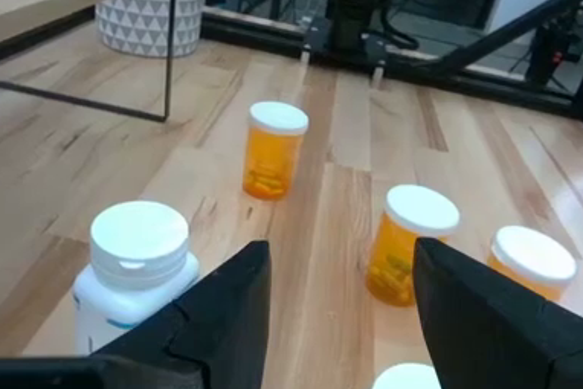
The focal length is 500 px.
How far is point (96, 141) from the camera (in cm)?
42.4
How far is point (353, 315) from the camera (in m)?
0.304
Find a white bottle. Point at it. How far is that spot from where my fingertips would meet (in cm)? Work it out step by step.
Where the fingertips would meet: pixel (342, 263), depth ≈ 11.0 cm
White bottle: pixel (141, 272), depth ≈ 19.1 cm
Forward = object depth - fingertip depth = 19.1 - 11.0 = 8.1 cm
Right of the fingertips ≈ -7.0 cm
Down from the fingertips ≈ 1.8 cm
Distance = √(forward² + right² + down²) = √(8.1² + (-7.0)² + 1.8²) = 10.9 cm
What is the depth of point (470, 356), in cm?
7.8
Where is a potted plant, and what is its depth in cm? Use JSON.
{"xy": [130, 12], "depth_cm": 58.3}
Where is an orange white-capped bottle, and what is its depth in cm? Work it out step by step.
Pixel: (280, 122)
Edges: (269, 199), (281, 102)
Span in the image = √((281 - 269)² + (199 - 102)²) = 98 px
True span ≈ 7.6 cm
Distance = focal length · true span / span in the image = 500 · 7.6 / 98 = 38.8 cm
